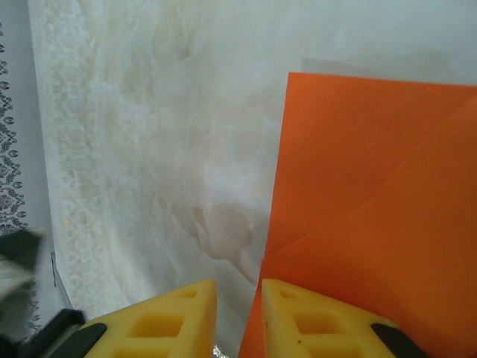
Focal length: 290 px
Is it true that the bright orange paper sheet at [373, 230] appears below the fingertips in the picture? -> No.
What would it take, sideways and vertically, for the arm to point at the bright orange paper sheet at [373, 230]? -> Right: 1.2 inches, then up: 1.3 inches.
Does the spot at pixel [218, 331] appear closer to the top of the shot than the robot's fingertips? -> No.
